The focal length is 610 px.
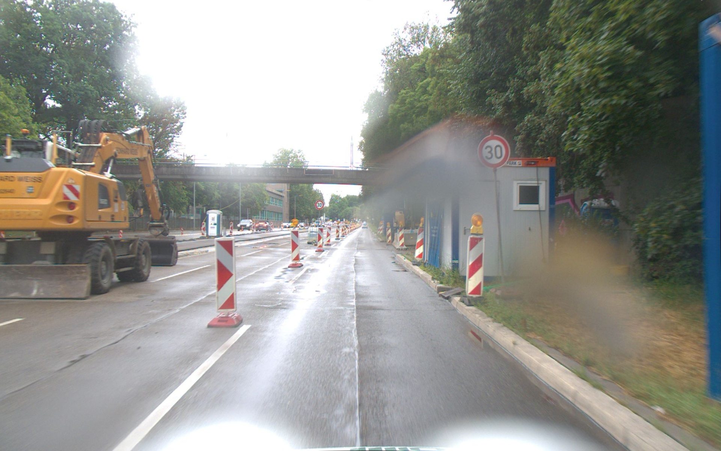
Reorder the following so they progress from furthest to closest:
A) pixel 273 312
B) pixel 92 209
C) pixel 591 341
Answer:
pixel 92 209 > pixel 273 312 > pixel 591 341

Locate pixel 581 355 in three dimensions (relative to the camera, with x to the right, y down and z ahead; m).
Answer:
(2.33, 1.38, 6.57)

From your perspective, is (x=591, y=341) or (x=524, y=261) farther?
(x=524, y=261)

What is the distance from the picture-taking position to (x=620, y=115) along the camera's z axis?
995 cm

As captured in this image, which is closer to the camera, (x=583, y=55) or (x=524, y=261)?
(x=583, y=55)

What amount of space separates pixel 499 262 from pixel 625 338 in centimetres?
709

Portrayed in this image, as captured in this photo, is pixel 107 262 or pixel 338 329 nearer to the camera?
pixel 338 329

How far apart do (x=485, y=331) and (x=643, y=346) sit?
2.52 meters

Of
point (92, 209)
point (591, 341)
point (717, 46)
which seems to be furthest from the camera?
point (92, 209)

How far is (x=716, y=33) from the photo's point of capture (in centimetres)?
450

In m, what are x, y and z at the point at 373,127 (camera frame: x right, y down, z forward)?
(0.80, -9.82, 66.07)

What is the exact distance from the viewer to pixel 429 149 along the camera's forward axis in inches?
1407

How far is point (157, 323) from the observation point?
8.99 meters

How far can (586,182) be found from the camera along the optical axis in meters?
15.6

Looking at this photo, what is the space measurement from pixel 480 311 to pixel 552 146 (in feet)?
26.4

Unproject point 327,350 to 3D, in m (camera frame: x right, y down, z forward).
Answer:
(-0.47, 1.47, 7.27)

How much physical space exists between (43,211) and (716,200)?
11.0 m

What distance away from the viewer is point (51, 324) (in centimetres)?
883

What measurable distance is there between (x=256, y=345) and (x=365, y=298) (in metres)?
4.99

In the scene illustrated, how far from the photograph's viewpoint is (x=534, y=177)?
14.4m

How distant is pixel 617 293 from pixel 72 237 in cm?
1155

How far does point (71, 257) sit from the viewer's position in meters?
11.9

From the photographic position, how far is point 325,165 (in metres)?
55.6
